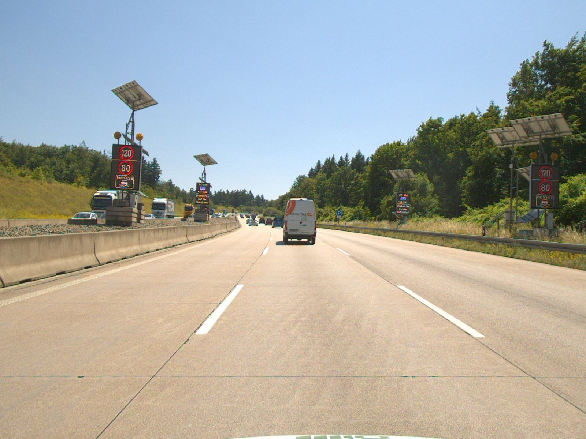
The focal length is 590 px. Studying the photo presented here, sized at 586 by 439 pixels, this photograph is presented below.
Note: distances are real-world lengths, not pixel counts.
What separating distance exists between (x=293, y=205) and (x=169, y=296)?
75.1ft

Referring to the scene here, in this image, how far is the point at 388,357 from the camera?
666cm

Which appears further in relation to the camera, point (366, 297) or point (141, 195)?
point (141, 195)

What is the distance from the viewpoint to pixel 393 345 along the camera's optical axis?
7.25 m

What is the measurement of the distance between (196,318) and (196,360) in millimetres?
2842

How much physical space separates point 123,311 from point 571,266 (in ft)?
51.6

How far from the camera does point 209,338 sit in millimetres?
7731

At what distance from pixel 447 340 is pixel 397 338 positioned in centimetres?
65

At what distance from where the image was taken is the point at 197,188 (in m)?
59.4

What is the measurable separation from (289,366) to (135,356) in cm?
182

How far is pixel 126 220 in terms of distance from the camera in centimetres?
2736

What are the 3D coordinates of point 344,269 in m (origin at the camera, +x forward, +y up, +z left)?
(18.03, -1.47, -1.58)

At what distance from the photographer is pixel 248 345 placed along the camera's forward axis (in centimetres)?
724

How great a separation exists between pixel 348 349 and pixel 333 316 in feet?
7.51

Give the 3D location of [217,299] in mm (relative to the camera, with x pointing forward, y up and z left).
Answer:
(11371, -1457, 1453)

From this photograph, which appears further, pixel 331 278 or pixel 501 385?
pixel 331 278

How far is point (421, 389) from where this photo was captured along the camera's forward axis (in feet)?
17.7

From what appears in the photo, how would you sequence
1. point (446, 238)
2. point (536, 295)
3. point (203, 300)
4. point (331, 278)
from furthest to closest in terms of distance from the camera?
point (446, 238) → point (331, 278) → point (536, 295) → point (203, 300)

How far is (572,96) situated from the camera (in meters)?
58.0

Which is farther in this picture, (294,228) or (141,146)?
(294,228)

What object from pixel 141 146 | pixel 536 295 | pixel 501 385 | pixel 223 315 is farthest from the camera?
pixel 141 146

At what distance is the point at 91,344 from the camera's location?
291 inches

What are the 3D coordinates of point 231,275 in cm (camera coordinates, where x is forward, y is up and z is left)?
(1627, -146, 167)
